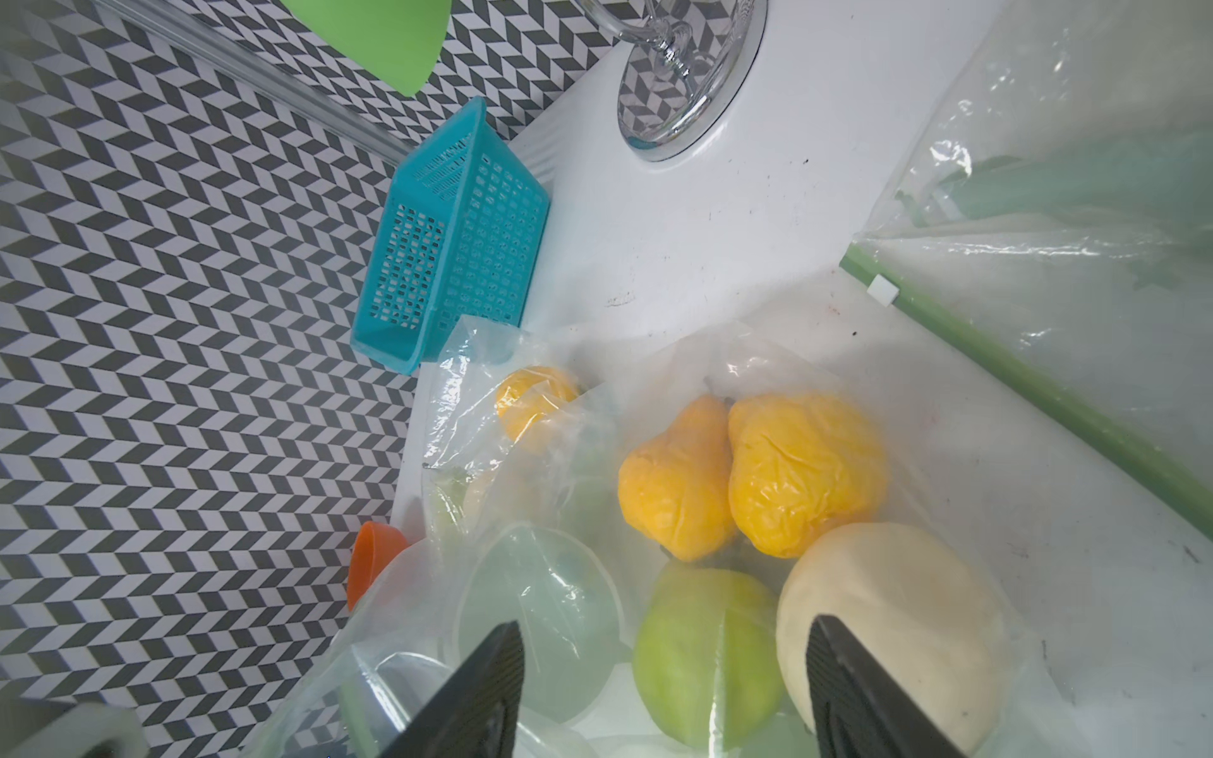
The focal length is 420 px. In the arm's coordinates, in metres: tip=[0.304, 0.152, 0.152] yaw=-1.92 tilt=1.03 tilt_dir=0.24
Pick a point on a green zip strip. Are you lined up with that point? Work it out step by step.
Green zip strip: at (1101, 438)
Going straight down, the gripper lands at: (790, 605)
Gap right in the picture ≈ 0.092 m
Gap up in the picture ≈ 0.052 m
Picture right, in the arm's axes = (cos(yaw), sin(yaw)) = (cos(-1.92), sin(-1.92)) = (-0.342, -0.940)
Picture up, in the arm's axes = (-sin(yaw), cos(yaw)) = (0.940, -0.342)
Move = gap right × picture right + gap up × picture up = 0.092 × (-0.342, -0.940) + 0.052 × (0.940, -0.342) = (0.017, -0.104) m
Goal = tip + move = (0.304, 0.152) + (0.017, -0.104) = (0.321, 0.048) m
Distance to move = √(0.017² + (-0.104)²) = 0.105 m
Lined up (within 0.02 m)? 0.105 ≥ 0.02, so no
